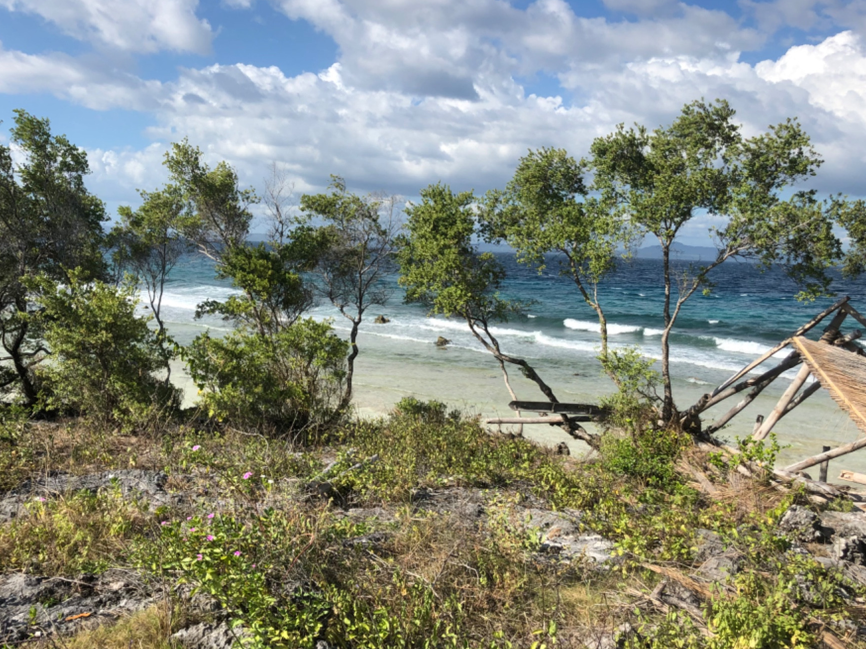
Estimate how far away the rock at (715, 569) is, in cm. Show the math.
Edges: (696, 569), (739, 568)
True size ≈ 39.0 cm
Size in pixels = sqrt((739 - 696)^2 + (569 - 568)^2) = 43 px
Focal length ≈ 600 px
Distance from the camera = focal length * true size / size in pixels = 600 * 39.0 / 43 = 544.2 cm
